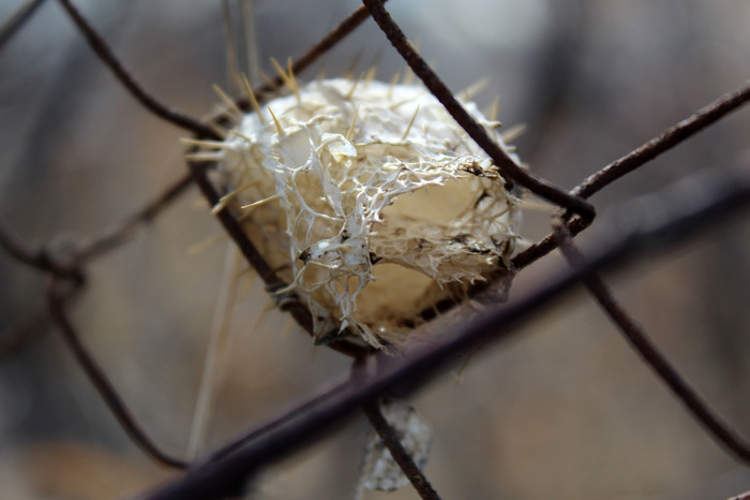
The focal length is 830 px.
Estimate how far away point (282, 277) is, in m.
0.134
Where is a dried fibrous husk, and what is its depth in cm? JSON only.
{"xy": [368, 203], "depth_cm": 12.1}
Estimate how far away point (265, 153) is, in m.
0.132
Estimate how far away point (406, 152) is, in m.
0.128
